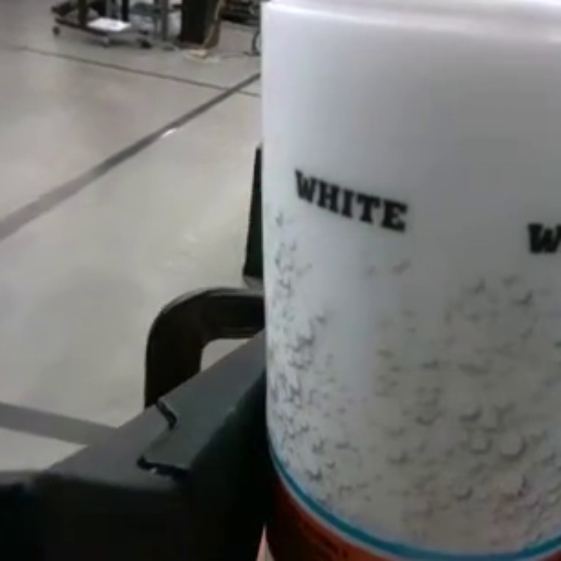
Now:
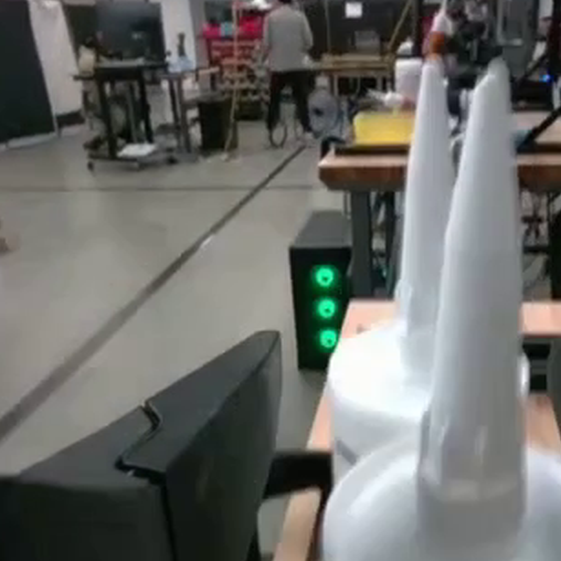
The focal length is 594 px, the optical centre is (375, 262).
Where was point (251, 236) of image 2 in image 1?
[216, 138]
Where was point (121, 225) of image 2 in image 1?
[80, 99]
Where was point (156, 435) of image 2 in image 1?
on the gripper
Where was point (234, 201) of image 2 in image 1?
[205, 100]
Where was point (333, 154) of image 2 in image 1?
hidden
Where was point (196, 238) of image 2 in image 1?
[157, 127]
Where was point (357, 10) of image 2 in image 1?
out of view
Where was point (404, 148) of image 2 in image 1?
hidden
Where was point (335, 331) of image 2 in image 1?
hidden
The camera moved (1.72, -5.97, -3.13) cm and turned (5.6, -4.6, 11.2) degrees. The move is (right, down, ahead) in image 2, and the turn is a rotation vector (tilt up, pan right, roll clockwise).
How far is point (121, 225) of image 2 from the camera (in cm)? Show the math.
Same point in image 1: (80, 99)
Lens distortion: small
Without the rotation = (80, 99) rotated by (-5.6, 4.6, -11.2) degrees = (123, 217)
Shift in y = 217 - 225 = -8 px, too small to triangulate
Depth ≈ 373.9 cm
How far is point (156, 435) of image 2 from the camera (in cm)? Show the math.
Same point in image 1: it moves with the camera, so can't triangulate
Depth ≈ 6.7 cm
